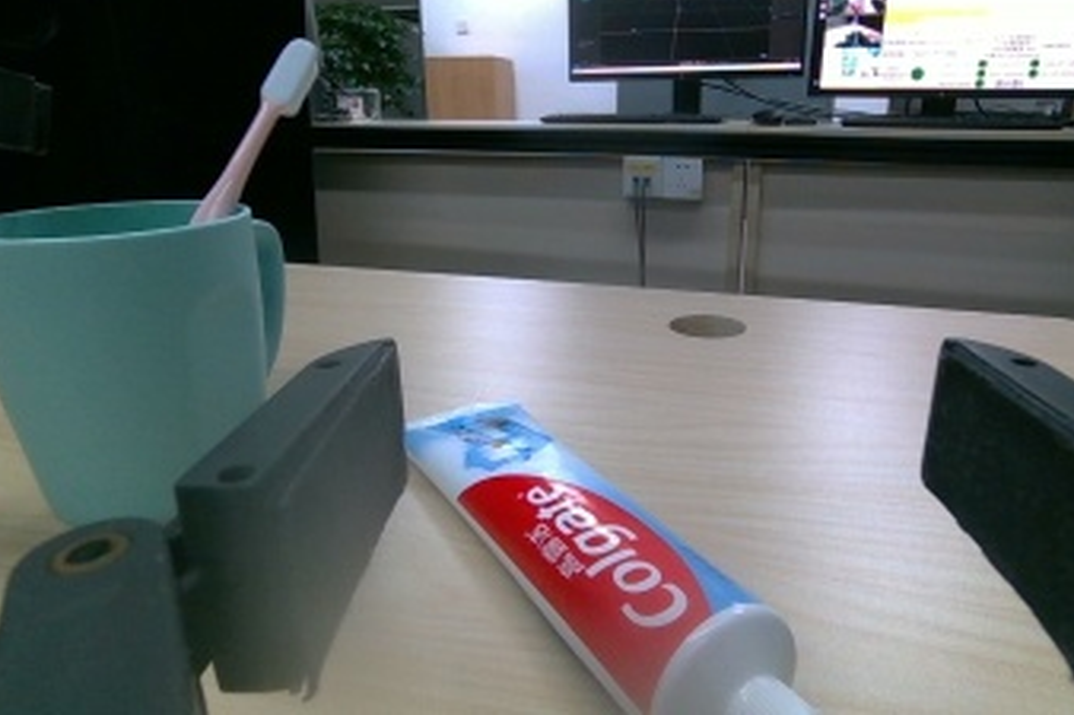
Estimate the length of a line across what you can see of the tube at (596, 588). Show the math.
Physical span: about 3.6 cm
Endpoints: (560, 633), (654, 517)
Apparent span = sqrt((654 - 560)^2 + (633 - 517)^2) = 149 px
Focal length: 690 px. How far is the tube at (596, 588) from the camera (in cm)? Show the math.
Depth = focal length * physical span / apparent span = 690 * 3.6 / 149 = 16.7 cm
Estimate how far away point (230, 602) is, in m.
0.065
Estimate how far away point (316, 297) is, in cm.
51.4
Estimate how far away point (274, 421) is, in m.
0.075
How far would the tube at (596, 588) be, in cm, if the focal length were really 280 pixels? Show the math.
Depth = focal length * physical span / apparent span = 280 * 3.6 / 149 = 6.8 cm
